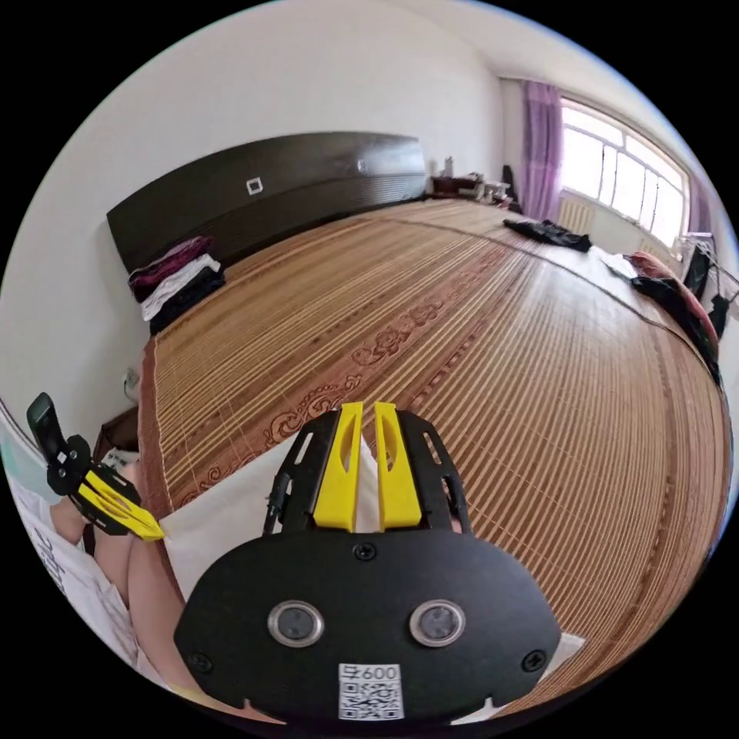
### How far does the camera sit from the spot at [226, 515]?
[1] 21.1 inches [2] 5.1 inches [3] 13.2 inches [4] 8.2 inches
4

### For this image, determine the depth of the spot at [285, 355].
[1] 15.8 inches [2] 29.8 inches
1

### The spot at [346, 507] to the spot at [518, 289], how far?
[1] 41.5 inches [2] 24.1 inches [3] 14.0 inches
2

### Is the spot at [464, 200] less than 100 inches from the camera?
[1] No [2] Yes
2

